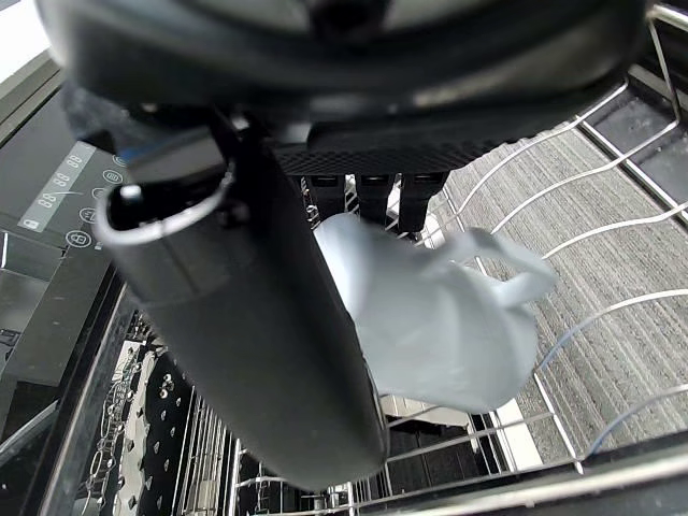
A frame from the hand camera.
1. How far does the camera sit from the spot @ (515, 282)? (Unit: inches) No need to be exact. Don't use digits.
Six inches.
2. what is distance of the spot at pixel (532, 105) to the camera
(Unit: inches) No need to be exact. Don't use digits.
Two inches.
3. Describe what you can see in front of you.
A white cup with a handle is just beyond the black gripper, blurred as if something is moving. Around and below it are the metal wires of a dishwasher-style rack, with a grey textured surface visible to the right. On the left there is a dark panel with lit digits and small round icons.
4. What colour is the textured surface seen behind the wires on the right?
The textured surface is grey.
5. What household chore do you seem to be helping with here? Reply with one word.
Dishwashing
